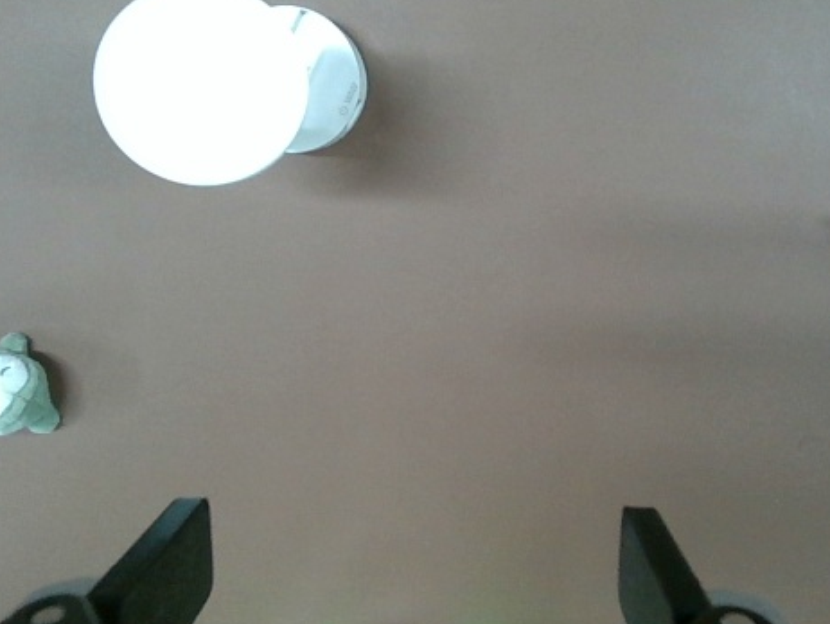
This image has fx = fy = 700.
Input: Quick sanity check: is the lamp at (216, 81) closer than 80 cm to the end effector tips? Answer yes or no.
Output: yes
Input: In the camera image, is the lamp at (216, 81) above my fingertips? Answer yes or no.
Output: yes
